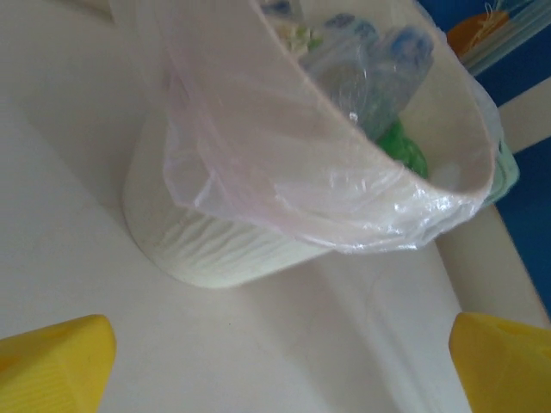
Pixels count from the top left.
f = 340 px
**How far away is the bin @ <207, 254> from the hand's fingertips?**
224 millimetres

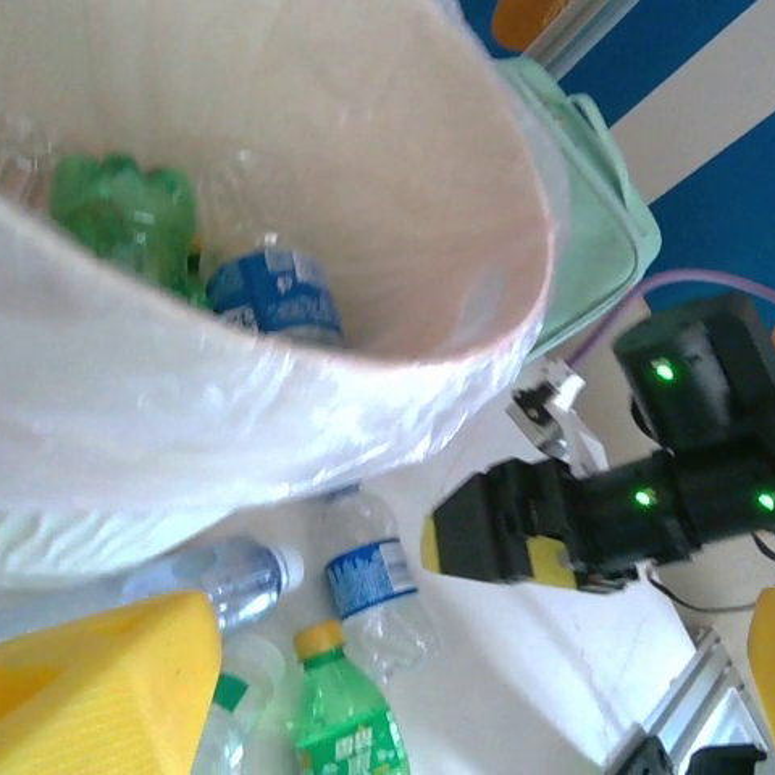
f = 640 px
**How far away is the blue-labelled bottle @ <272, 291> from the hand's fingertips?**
249 millimetres

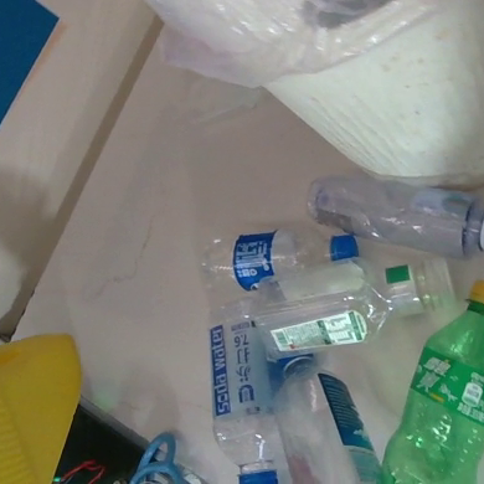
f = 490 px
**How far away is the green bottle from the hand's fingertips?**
264 millimetres

